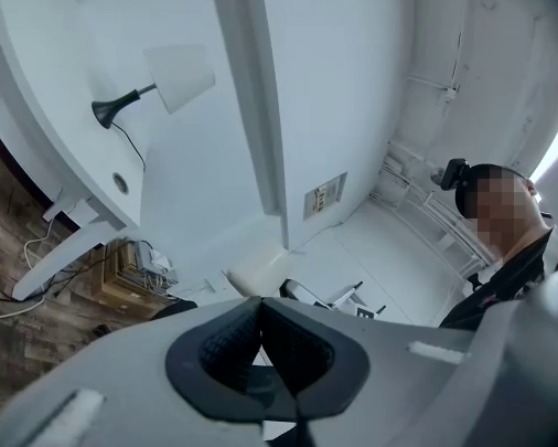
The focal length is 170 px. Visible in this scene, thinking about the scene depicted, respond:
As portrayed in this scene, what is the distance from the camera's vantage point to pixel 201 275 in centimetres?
149.0

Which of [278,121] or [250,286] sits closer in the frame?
[250,286]

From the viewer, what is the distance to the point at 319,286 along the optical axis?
1809 millimetres

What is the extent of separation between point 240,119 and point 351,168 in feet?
3.89

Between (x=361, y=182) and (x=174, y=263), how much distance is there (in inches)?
84.61

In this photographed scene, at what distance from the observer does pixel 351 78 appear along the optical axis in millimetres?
852

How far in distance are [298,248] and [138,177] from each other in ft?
6.01

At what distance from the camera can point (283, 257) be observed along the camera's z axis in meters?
0.27

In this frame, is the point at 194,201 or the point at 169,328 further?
the point at 194,201

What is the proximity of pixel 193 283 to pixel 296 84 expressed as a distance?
5.891 ft

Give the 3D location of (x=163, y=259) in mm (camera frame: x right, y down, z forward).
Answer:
(-806, 269, 1005)

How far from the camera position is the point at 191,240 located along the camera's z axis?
1.19m

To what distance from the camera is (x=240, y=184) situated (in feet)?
3.69

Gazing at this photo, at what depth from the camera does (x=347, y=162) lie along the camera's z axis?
145.8 centimetres

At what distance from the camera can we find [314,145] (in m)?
1.07

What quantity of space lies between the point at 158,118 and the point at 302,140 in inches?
32.49

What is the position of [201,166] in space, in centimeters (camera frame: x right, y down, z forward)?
(-44.6, -33.3, 86.7)

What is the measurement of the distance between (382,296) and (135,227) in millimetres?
2222

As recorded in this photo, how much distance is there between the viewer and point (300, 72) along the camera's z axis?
0.67 metres

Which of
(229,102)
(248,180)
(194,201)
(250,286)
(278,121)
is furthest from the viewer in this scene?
(248,180)

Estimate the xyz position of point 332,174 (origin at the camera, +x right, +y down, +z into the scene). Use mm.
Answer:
(483, -429, 1441)

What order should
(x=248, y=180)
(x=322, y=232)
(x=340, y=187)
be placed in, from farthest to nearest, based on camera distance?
(x=322, y=232), (x=340, y=187), (x=248, y=180)

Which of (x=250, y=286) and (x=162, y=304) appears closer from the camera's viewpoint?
(x=250, y=286)
